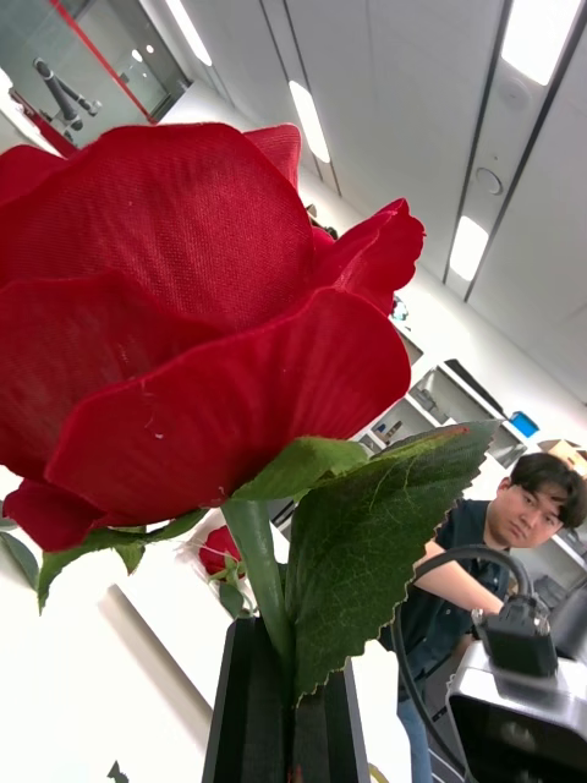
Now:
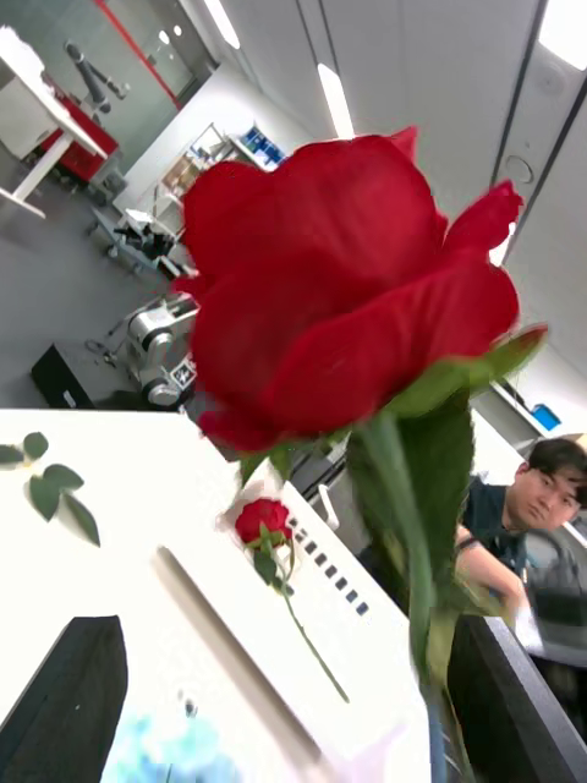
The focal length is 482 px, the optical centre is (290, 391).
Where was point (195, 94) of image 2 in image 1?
[168, 111]
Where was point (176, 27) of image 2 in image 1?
[149, 46]
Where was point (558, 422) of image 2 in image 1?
[536, 429]
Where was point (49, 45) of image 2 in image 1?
[18, 63]
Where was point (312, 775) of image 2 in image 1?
out of view
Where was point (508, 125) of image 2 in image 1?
[476, 138]
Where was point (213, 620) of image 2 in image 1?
[169, 665]
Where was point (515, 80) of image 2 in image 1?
[481, 94]
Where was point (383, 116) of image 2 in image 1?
[355, 131]
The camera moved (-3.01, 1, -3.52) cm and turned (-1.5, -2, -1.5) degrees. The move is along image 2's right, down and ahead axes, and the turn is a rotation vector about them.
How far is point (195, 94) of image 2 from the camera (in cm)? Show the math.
Same point in image 1: (168, 111)
Lens distortion: small
With the camera's turn undone = (168, 111) rotated by (1.5, 2, 1.5) degrees = (192, 93)
Shift in x = 192 - 195 = -3 px, too small to triangulate
Depth ~ 600.4 cm
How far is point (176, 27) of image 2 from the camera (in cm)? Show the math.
Same point in image 1: (149, 46)
Lens distortion: too large to triangulate
Depth ~ 557.1 cm
